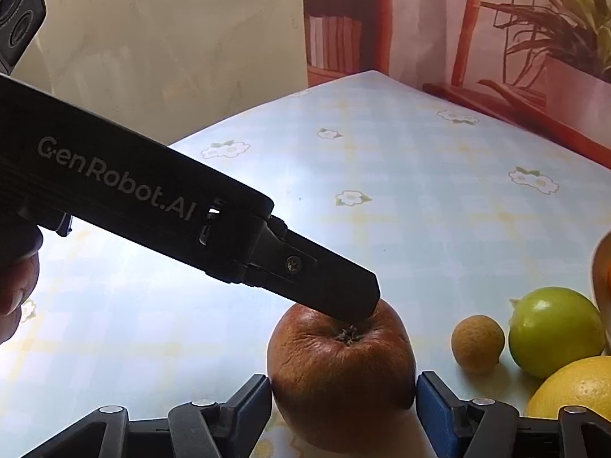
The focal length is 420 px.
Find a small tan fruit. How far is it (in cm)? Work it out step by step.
Location: (477, 343)
Edge pixels: (478, 315), (478, 374)
Size in pixels = 374 - 315 = 59 px
Physical size ~ 2.8 cm
Distance from the camera = focal length * physical size / size in pixels = 420 * 2.8 / 59 = 19.9 cm
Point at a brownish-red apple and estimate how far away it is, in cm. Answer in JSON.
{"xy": [342, 375], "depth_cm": 12.0}
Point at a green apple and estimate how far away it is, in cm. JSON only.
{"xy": [555, 323], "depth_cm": 17.3}
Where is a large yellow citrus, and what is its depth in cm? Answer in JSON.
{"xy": [597, 398], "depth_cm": 13.4}
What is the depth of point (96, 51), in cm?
72.9
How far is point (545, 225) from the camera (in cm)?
28.8
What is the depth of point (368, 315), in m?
0.126
